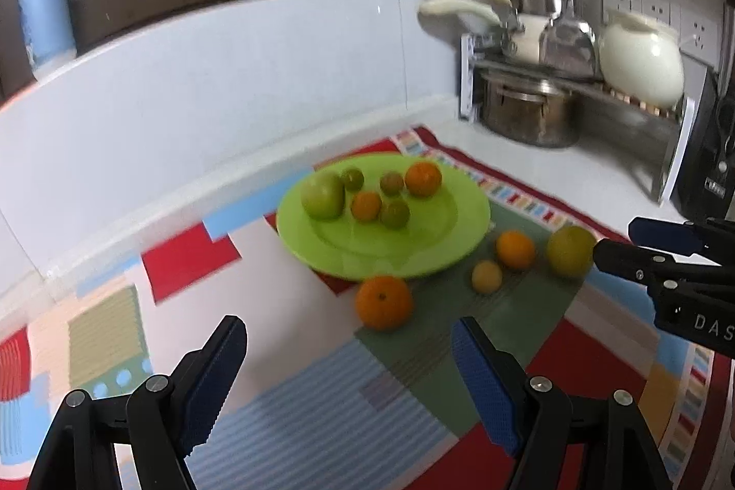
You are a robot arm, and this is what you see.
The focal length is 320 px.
1. Estimate the green apple at [321, 192]'s real width, not how big it looks in the image. (Unit: centimetres) A rough figure will do. Tell me briefly.
Best guess: 4 centimeters.
2. Which is the far one, the green apple at [321, 192] or the orange at [384, 305]? Tell me briefly.
The green apple sits farther back.
3. How wide is the orange at [384, 305], so I know how far to open the claw? (Unit: centimetres) A rough figure will do. Tell me briefly.
4 centimeters wide.
